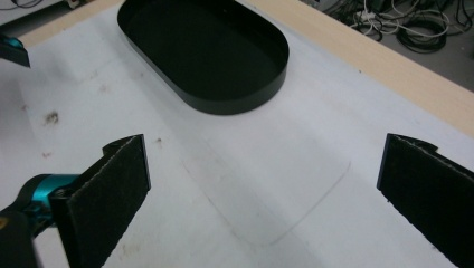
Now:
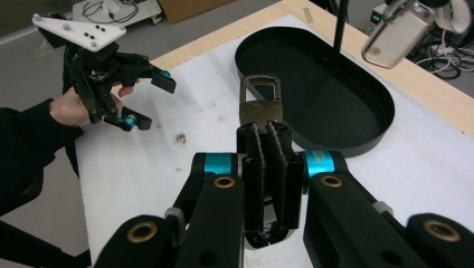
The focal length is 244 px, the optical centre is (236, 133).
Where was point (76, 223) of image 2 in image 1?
out of view
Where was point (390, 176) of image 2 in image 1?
[289, 126]
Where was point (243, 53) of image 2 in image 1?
[133, 13]
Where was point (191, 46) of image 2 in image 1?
[78, 13]
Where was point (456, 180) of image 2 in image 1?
[354, 120]
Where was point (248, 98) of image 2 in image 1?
[137, 62]
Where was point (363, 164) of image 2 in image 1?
[261, 117]
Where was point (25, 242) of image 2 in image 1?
out of view
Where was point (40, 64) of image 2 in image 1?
out of view
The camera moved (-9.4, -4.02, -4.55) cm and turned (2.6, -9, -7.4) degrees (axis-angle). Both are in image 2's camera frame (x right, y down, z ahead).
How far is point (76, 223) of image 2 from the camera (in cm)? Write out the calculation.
Same point in image 1: out of view, so can't triangulate
Depth ≈ 103.3 cm
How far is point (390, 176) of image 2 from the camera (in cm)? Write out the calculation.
Same point in image 1: (289, 126)
Lens distortion: small
Without the rotation = (289, 126) rotated by (-2.6, 9, 7.4) degrees = (331, 147)
Shift in x = 331 − 390 = -59 px
Pixels from centre = 331 − 236 = 95 px
Depth = (focal length × move right − pixels from centre × move ahead) ÷ shift = (244 × (-9.4) − 95 × (-4.55)) ÷ (-59) = (-2293.6 − (-432.25)) ÷ (-59) = -1861.35 ÷ (-59) = 31.5 cm
